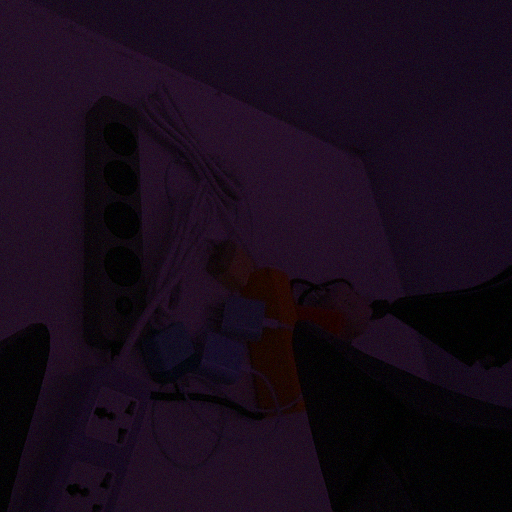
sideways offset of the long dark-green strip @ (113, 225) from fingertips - left: 6.2 cm
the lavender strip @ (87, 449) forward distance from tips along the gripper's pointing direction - 0.9 cm
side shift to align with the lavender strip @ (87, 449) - left: 6.3 cm
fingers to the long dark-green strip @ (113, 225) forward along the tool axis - 18.8 cm
